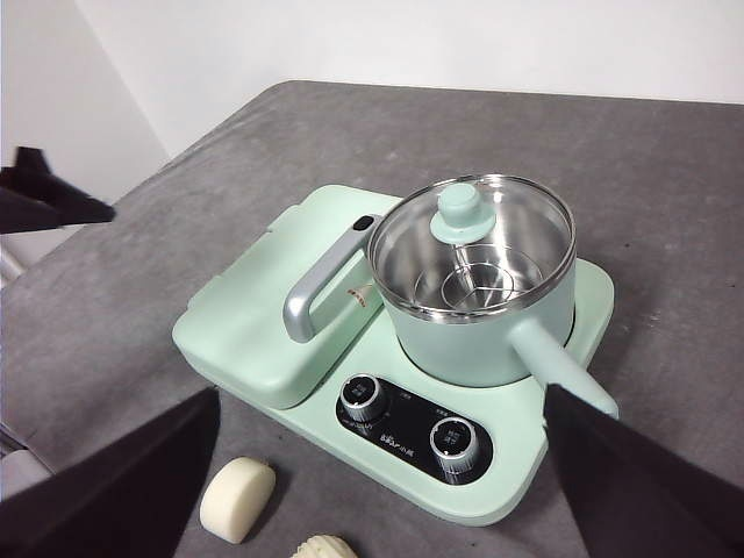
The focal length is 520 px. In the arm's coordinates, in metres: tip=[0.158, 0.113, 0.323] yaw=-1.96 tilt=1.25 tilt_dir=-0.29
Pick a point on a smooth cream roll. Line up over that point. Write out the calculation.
Smooth cream roll: pixel (238, 496)
Going straight down, the gripper lands: below the image
Gap right in the image: about -0.192 m
Gap up in the image: about 0.130 m
Image right, in the arm's axes = (cos(yaw), sin(yaw)) = (cos(-1.96), sin(-1.96)) = (-0.379, -0.925)
Image up, in the arm's axes = (-sin(yaw), cos(yaw)) = (0.925, -0.379)
Move = gap right * image right + gap up * image up = -0.192 * (-0.379, -0.925) + 0.130 * (0.925, -0.379) = (0.193, 0.128) m
Goal = tip + move = (0.158, 0.113) + (0.193, 0.128) = (0.351, 0.241) m
Distance to move = sqrt(0.193^2 + 0.128^2) = 0.232 m
Lined up already (within 0.02 m)? 0.232 >= 0.02, so no
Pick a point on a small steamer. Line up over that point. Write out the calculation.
Small steamer: pixel (488, 338)
Going straight down, the gripper lands: below the image
Gap right in the image: about 0.025 m
Gap up in the image: about 0.177 m
Image right, in the arm's axes = (cos(yaw), sin(yaw)) = (cos(-1.96), sin(-1.96)) = (-0.379, -0.925)
Image up, in the arm's axes = (-sin(yaw), cos(yaw)) = (0.925, -0.379)
Move = gap right * image right + gap up * image up = 0.025 * (-0.379, -0.925) + 0.177 * (0.925, -0.379) = (0.154, -0.090) m
Goal = tip + move = (0.158, 0.113) + (0.154, -0.090) = (0.312, 0.023) m
Distance to move = sqrt(0.154^2 + (-0.090)^2) = 0.178 m
Lined up already (within 0.02 m)? 0.178 >= 0.02, so no
